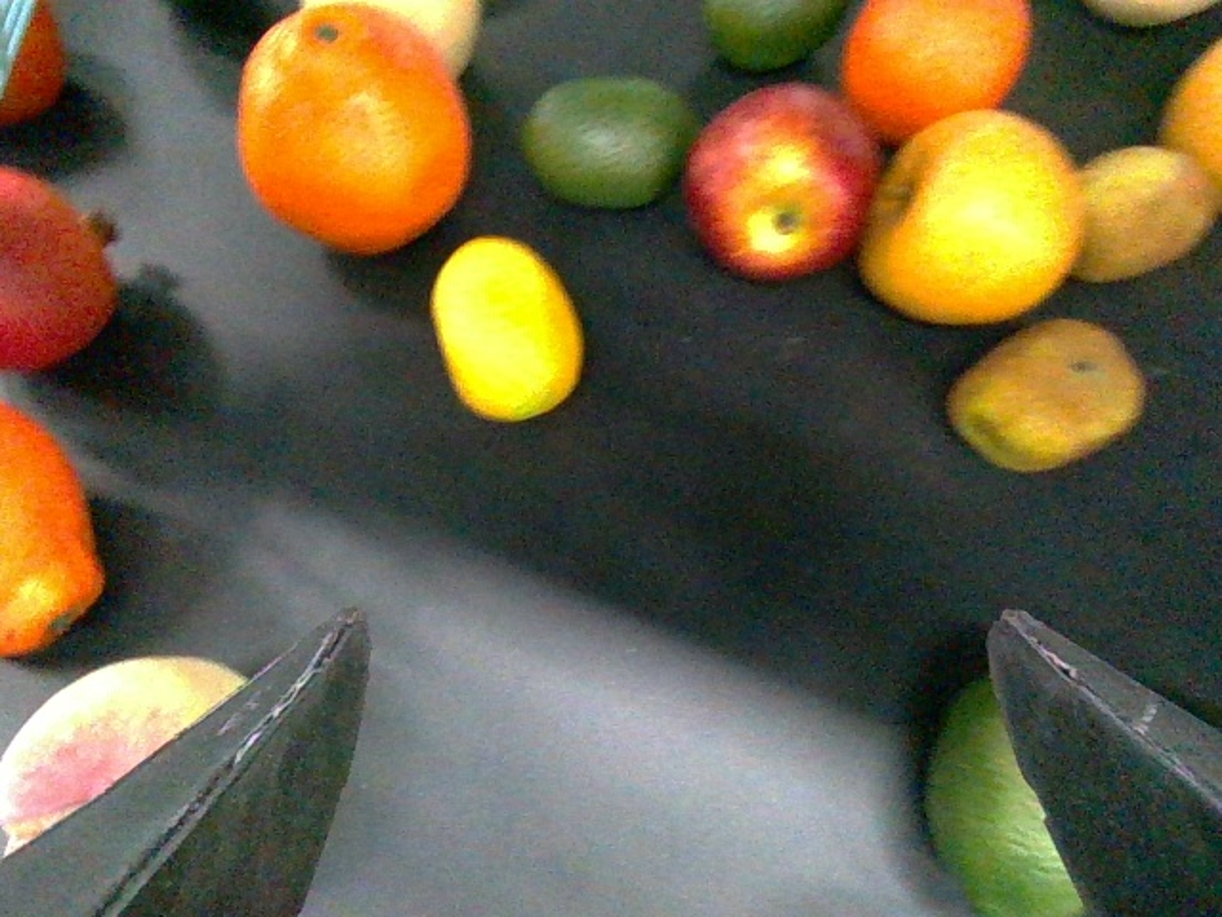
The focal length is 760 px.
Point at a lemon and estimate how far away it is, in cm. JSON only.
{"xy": [508, 325], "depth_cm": 30.1}
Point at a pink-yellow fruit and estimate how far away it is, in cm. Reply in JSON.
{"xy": [96, 734], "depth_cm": 22.1}
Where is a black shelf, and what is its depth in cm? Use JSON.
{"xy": [764, 497], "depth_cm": 32.5}
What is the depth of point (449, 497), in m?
0.323
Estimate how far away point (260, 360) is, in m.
0.349
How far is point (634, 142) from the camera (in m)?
0.356
